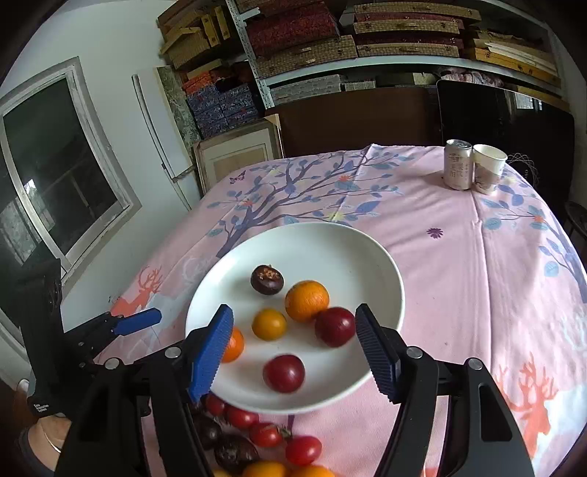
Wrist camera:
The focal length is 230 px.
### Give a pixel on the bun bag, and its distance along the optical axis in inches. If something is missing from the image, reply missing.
missing

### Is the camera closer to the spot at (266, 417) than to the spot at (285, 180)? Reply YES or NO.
YES.

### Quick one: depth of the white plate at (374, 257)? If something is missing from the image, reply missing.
10.1 inches.

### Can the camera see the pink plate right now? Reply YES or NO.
NO.

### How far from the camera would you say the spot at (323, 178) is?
20.0 inches.

